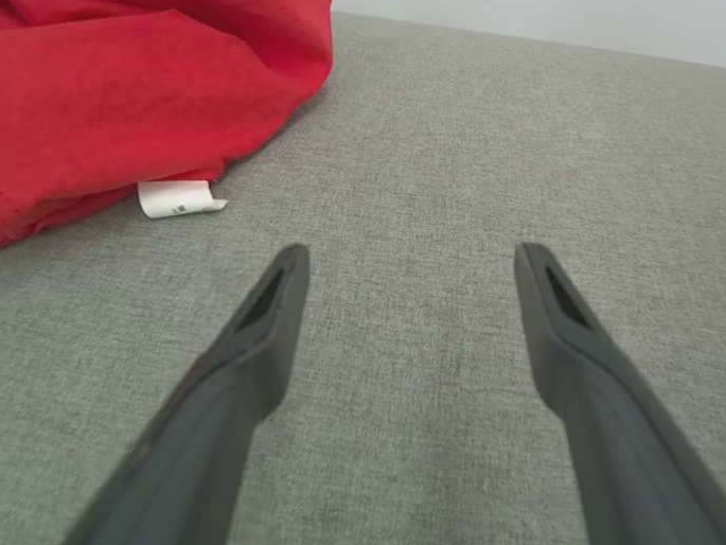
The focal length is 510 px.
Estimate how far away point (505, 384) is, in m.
0.161
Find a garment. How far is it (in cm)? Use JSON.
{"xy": [78, 42], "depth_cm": 17.3}
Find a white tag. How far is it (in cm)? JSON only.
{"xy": [177, 198], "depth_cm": 19.2}
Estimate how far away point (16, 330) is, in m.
0.161
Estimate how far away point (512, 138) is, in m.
0.252
